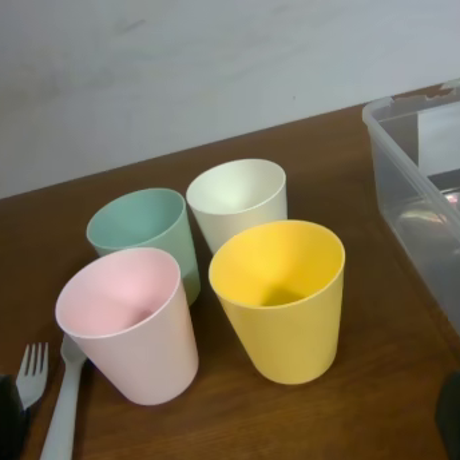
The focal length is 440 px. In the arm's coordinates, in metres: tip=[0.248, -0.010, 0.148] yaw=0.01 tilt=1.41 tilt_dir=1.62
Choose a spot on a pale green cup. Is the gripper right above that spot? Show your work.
Pale green cup: at (143, 221)
Spot straight below the gripper: below the picture
Offset right in the picture ~ -0.103 m
Offset up in the picture ~ 0.250 m
Picture right, in the arm's axes = (cos(yaw), sin(yaw)) = (cos(0.01), sin(0.01)) = (1.000, 0.010)
Picture up, in the arm's axes = (-sin(yaw), cos(yaw)) = (-0.010, 1.000)
Move = offset right * picture right + offset up * picture up = -0.103 * (1.000, 0.010) + 0.250 * (-0.010, 1.000) = (-0.105, 0.249) m
New position = tip + move = (0.248, -0.010) + (-0.105, 0.249) = (0.143, 0.239) m
Length of the move = sqrt((-0.105)**2 + 0.249**2) = 0.270 m
Lined up (within 0.02 m)? 0.270 >= 0.02, so no
